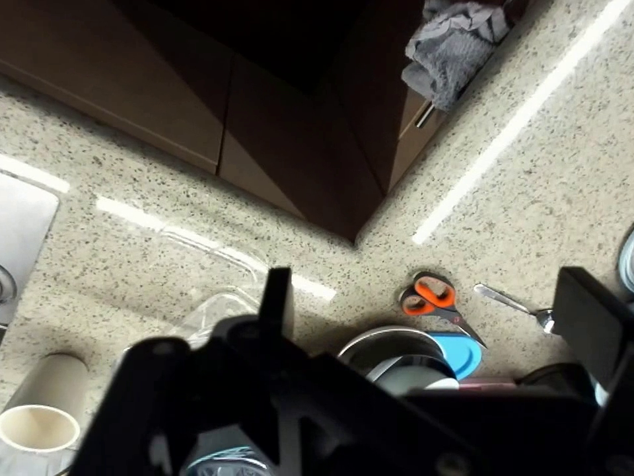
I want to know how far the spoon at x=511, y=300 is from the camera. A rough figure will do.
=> 27 inches
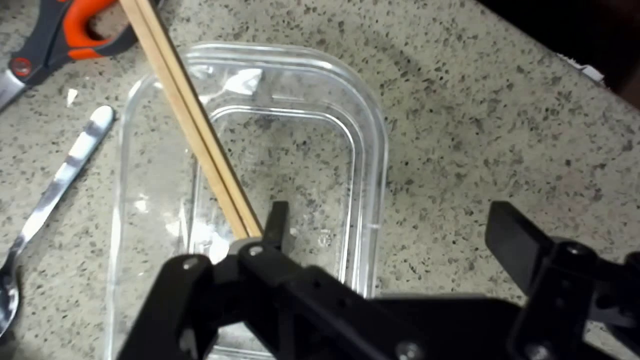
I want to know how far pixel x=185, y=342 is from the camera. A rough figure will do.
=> 3 inches
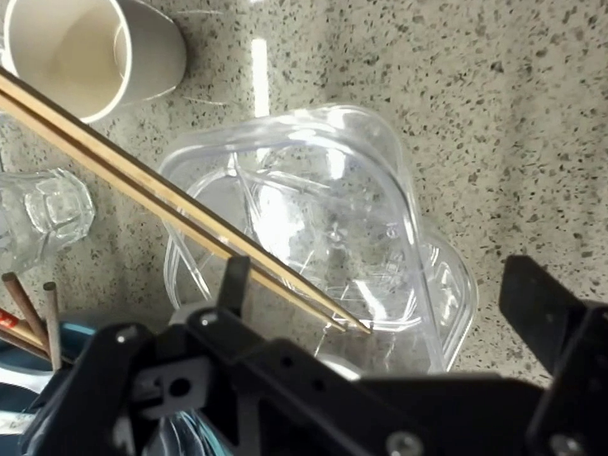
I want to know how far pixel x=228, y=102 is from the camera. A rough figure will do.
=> 14 inches
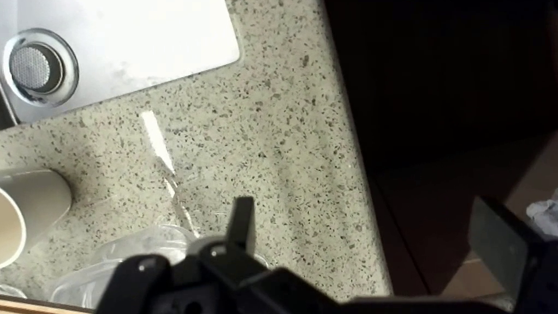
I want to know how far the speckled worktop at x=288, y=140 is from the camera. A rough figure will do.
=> 17 inches
